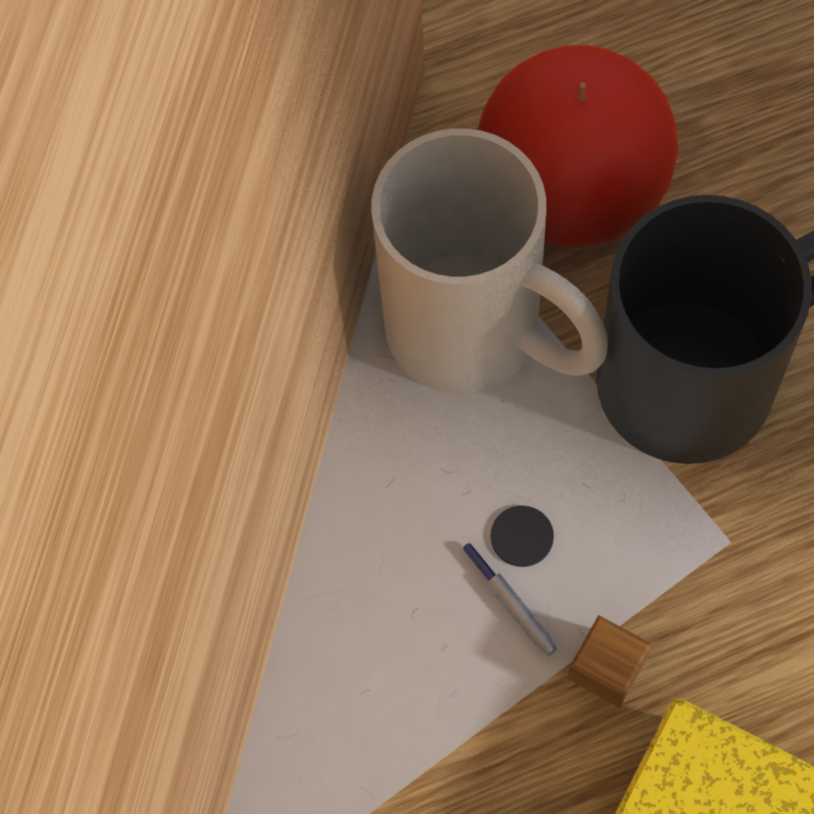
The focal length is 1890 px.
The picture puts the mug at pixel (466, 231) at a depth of 79.0 centimetres.
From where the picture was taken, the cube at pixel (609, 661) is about 72.4 centimetres away.
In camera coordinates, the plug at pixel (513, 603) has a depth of 75.1 centimetres.
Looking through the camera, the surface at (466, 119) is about 84.1 centimetres away.
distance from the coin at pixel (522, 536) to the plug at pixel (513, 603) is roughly 3.0 centimetres
